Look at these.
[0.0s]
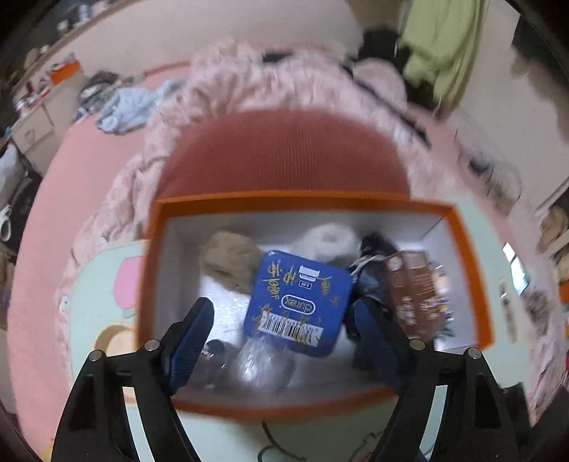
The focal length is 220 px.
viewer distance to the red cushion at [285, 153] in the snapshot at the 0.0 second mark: 20.8 centimeters
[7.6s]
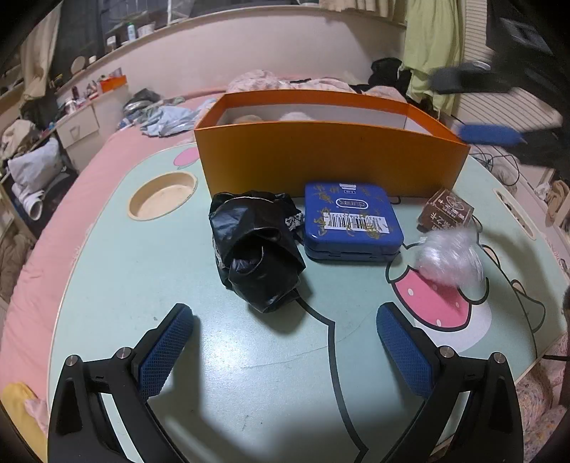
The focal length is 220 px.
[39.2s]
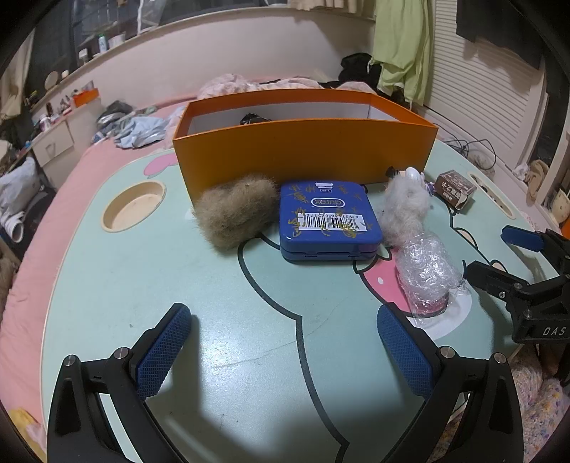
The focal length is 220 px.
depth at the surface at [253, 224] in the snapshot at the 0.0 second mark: 15.7 centimeters
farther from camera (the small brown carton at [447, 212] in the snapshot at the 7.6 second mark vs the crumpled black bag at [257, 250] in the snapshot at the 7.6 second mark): the small brown carton
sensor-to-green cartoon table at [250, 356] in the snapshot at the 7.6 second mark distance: 9.7 centimeters
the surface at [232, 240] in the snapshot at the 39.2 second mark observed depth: 13.4 centimeters
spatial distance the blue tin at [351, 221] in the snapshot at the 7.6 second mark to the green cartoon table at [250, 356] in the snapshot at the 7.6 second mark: 9.5 centimeters
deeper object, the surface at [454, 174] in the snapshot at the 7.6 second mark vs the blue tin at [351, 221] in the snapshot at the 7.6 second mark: the surface at [454, 174] in the snapshot at the 7.6 second mark
